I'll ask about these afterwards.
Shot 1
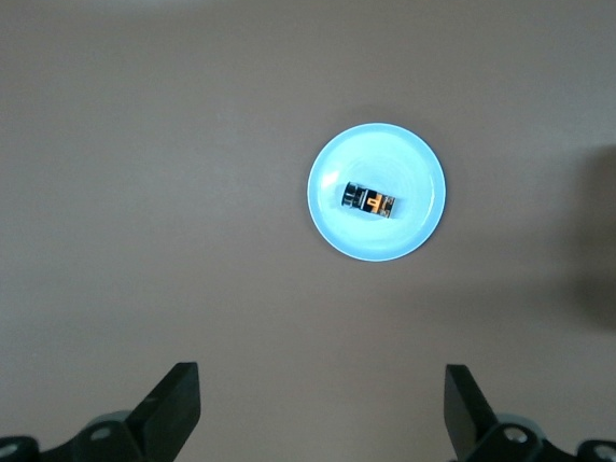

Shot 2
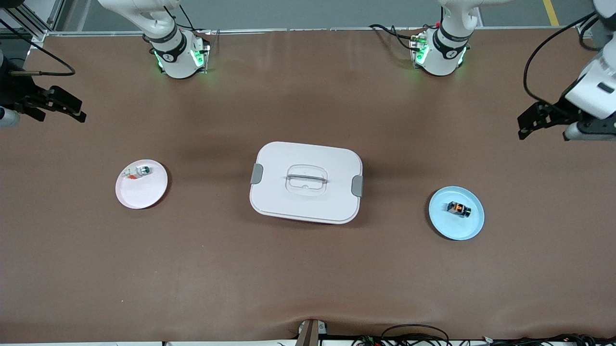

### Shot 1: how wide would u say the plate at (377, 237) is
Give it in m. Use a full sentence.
The real width of the plate at (377, 237) is roughly 0.187 meters.

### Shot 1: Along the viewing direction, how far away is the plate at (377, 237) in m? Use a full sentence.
The plate at (377, 237) is at a depth of 0.581 meters.

